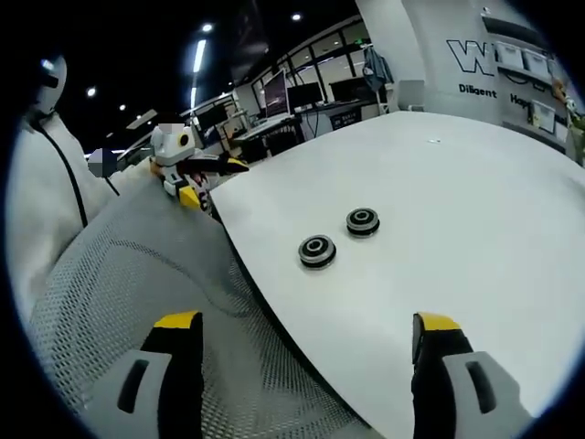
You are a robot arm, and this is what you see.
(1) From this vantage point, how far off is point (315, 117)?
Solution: Maybe 79.9 inches.
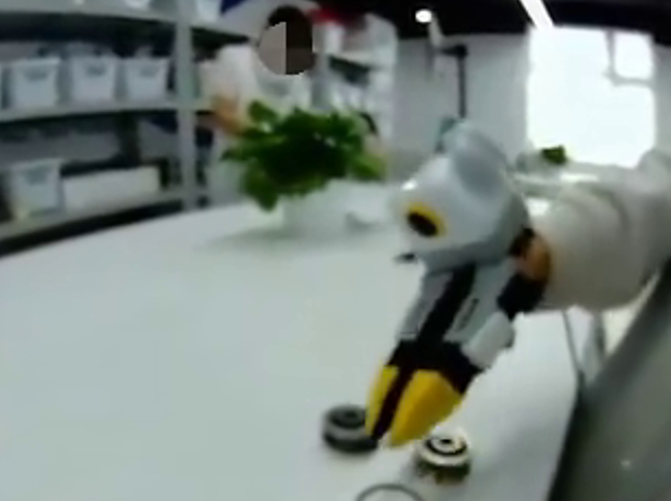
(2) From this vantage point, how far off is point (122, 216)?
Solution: Maybe 112.3 inches.
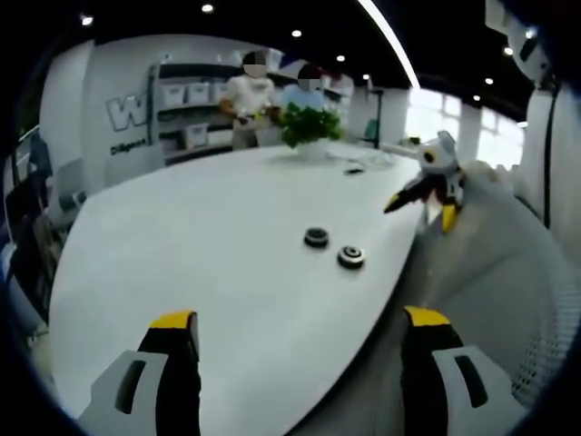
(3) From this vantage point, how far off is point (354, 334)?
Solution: Maybe 7.2 inches.
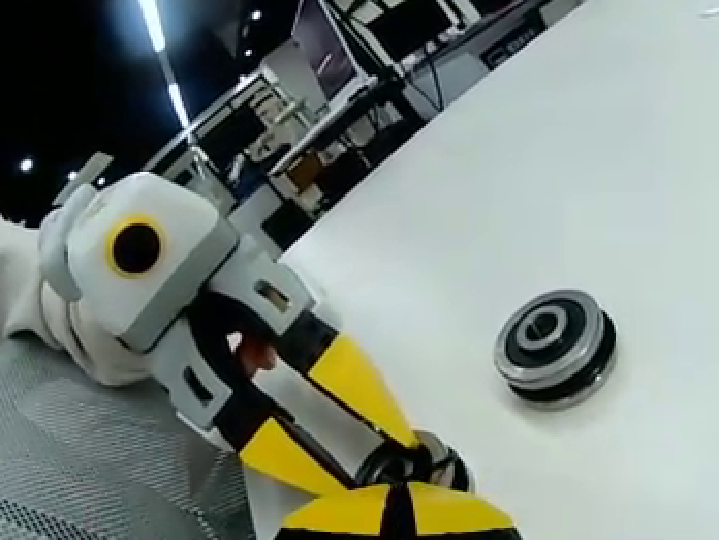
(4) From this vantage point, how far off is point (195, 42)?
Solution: Maybe 155.9 inches.
